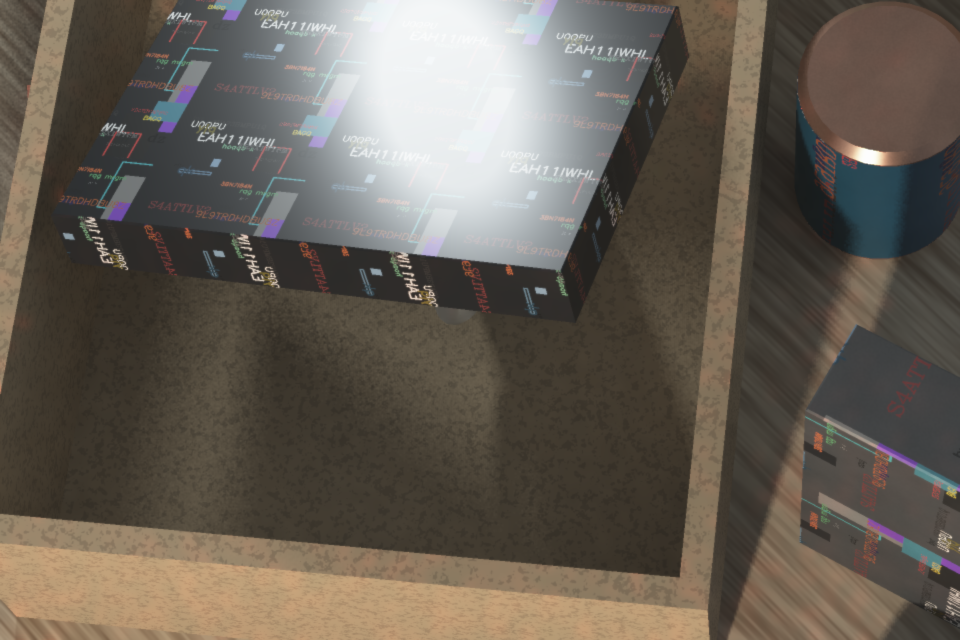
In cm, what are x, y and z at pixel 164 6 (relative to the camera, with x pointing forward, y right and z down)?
(134.5, -14.6, -14.5)

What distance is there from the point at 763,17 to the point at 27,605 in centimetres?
39.5

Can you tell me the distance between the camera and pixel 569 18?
1182mm

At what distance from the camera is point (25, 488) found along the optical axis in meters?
1.204

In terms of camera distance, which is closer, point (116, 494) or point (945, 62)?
point (945, 62)

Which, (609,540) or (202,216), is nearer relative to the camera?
(202,216)

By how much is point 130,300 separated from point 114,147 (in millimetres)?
124

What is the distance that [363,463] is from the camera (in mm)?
1257

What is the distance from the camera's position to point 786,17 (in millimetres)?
1317

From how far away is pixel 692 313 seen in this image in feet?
4.159

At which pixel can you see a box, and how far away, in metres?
(381, 148), 1.152 metres

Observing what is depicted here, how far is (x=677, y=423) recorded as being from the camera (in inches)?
49.23

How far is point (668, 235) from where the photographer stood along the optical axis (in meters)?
1.282

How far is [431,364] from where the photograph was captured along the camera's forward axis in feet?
4.167

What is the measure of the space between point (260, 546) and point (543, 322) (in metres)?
0.205

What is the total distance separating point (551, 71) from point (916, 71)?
0.150 metres

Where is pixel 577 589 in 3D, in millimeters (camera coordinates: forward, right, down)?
(1107, 37, 103)
